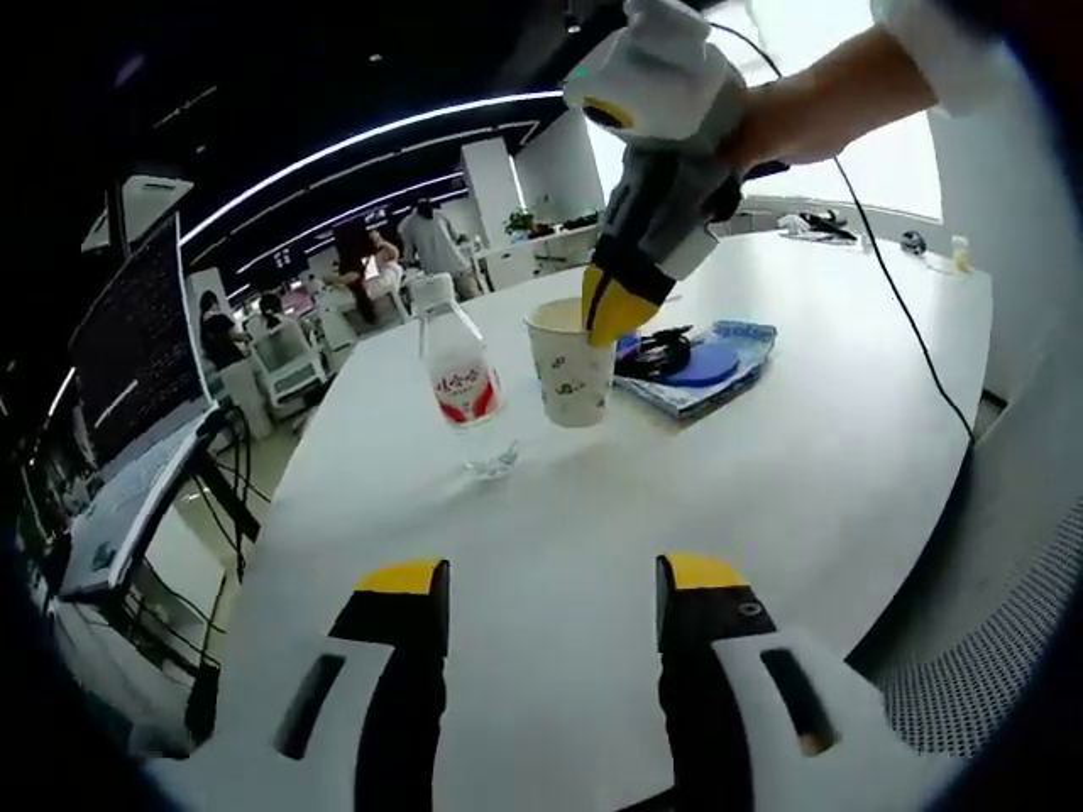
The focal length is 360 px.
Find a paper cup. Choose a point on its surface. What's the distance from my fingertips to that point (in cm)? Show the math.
Where the fingertips would meet: pixel (545, 541), depth ≈ 12.4 cm
Paper cup: pixel (572, 367), depth ≈ 23.7 cm
Forward = object depth − fingertip depth = 23.7 − 12.4 = 11.3 cm
Right of the fingertips ≈ 1.6 cm
Down from the fingertips ≈ -7.4 cm
Total distance = √(forward² + right² + down²) = √(11.3² + 1.6² + (-7.4)²) = 13.6 cm
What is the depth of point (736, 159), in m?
0.12
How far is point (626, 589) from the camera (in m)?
0.19
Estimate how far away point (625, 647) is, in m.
0.16
